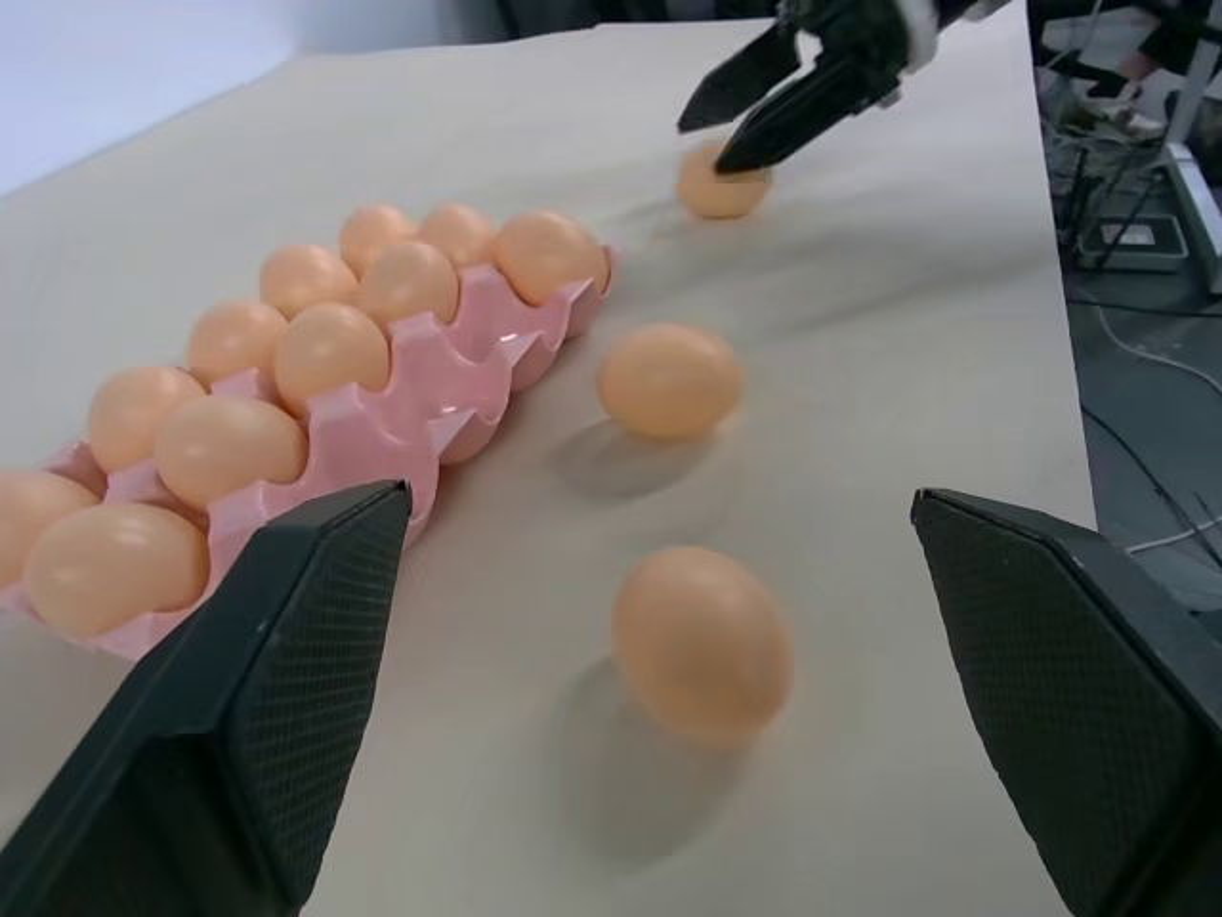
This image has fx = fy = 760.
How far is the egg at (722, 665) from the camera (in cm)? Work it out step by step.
True size ≈ 4.4 cm
Edge pixels: (630, 573), (774, 717)
Size in pixels = √((774 − 630)² + (717 − 573)²) = 204 px
Distance = focal length × true size ÷ size in pixels = 760 × 4.4 ÷ 204 = 16.4 cm
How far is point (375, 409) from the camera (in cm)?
23.4
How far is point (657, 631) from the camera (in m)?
0.16
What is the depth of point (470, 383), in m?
0.26
